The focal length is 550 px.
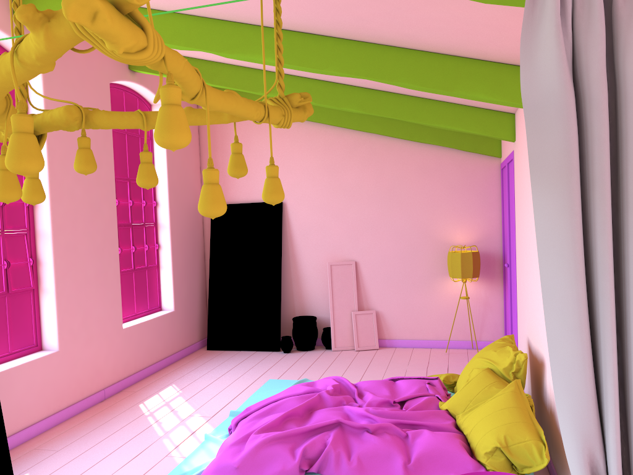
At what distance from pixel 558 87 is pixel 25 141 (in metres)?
1.68

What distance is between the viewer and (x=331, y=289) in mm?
7992

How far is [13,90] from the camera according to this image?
5.26 m

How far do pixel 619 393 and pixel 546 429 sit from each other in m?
2.52

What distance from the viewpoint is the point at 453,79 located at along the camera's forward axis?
4.09 m

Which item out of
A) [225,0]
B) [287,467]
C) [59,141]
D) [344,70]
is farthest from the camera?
[59,141]

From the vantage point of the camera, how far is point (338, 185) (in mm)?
8096

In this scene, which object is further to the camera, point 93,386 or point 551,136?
point 93,386

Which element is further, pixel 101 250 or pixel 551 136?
pixel 101 250

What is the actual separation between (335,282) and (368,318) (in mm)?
705

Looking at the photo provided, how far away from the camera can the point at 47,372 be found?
5294mm

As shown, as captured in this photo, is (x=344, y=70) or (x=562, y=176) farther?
(x=344, y=70)

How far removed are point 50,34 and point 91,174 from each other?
194 inches

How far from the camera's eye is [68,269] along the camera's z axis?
562 centimetres

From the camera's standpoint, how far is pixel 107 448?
475 centimetres

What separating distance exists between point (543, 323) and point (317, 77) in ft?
11.6

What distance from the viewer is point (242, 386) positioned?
251 inches

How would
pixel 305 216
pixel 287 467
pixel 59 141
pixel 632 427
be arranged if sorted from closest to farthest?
pixel 632 427 < pixel 287 467 < pixel 59 141 < pixel 305 216

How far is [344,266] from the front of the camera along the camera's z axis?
8052mm

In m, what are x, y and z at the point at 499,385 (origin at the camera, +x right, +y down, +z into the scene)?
(1.38, 1.07, 4.15)

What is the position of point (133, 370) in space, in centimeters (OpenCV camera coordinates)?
(-224, 155, 669)

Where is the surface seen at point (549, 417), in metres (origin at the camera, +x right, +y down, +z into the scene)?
(1.71, 1.27, 4.01)

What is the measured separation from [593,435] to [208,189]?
1580mm
